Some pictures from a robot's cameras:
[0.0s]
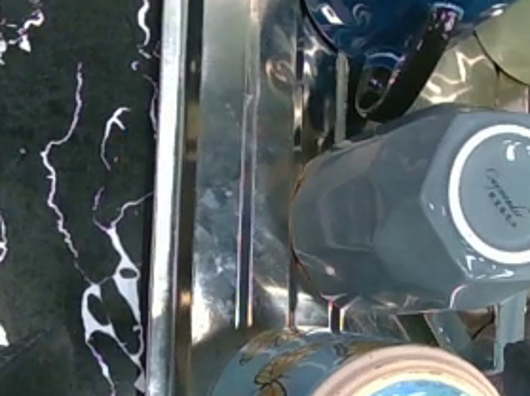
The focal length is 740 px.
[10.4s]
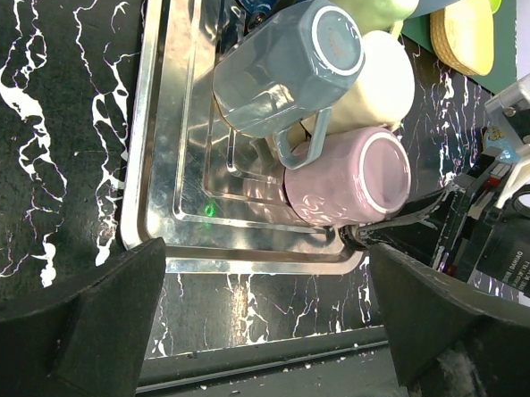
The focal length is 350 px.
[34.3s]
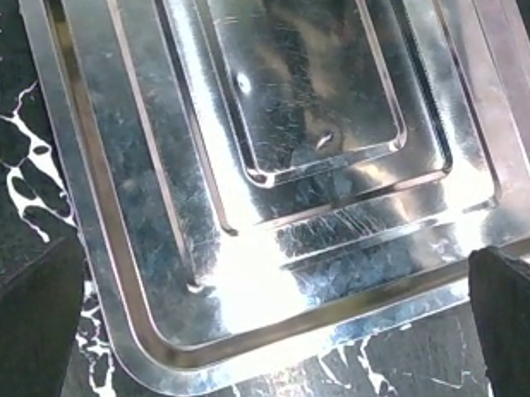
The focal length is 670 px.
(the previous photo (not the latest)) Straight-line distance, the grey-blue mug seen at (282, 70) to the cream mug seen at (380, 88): 4.2 inches.
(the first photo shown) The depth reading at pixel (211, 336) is 12.6 inches.
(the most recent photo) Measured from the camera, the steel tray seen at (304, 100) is 13.7 inches away.
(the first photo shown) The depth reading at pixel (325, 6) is 13.2 inches.
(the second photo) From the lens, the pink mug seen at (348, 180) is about 11.0 inches away.
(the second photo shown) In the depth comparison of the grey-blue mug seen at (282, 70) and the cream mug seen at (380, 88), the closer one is the grey-blue mug.
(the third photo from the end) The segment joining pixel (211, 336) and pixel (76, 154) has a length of 3.8 inches.
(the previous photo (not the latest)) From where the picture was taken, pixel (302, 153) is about 12.4 inches away.
